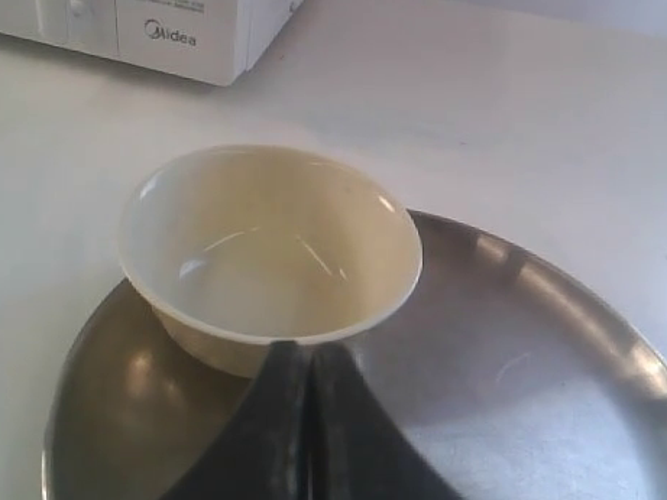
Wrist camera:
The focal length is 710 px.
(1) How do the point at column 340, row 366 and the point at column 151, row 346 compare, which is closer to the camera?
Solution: the point at column 340, row 366
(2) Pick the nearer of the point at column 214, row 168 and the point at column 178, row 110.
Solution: the point at column 214, row 168
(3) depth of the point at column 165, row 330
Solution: about 11.8 inches
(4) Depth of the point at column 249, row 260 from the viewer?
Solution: about 13.4 inches
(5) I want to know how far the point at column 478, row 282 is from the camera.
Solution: about 13.8 inches
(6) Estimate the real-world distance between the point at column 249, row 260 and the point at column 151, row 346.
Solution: about 2.7 inches
